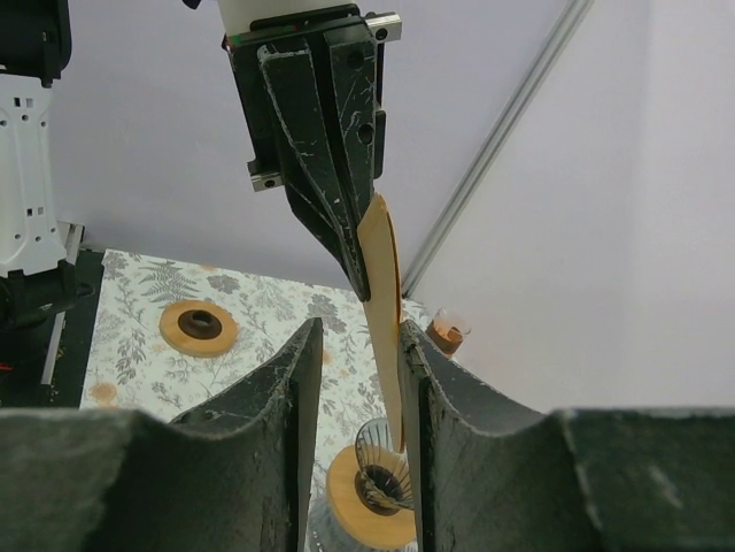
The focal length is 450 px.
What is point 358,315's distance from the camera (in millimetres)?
963

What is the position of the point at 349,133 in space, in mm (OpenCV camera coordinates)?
(-7, -67, 210)

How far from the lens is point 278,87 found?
0.191 metres

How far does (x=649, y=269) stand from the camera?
2.261 feet

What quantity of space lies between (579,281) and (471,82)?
0.439 m

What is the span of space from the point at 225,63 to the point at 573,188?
2.099ft

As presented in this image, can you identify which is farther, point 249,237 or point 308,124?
point 249,237

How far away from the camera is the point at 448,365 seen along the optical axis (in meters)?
0.104

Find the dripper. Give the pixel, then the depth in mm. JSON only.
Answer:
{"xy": [374, 495], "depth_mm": 466}

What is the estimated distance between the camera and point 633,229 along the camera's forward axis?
0.719 metres

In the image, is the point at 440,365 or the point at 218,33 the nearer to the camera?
the point at 440,365

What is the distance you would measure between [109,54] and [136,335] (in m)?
0.416

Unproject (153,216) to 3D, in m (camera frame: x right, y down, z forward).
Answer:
(-0.396, -0.113, 0.836)

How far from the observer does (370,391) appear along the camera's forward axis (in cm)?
78.7

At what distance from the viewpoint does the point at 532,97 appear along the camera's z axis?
92.5 centimetres

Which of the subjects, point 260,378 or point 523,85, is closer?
point 260,378

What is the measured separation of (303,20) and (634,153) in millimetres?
721

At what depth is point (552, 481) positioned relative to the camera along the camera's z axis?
37 mm
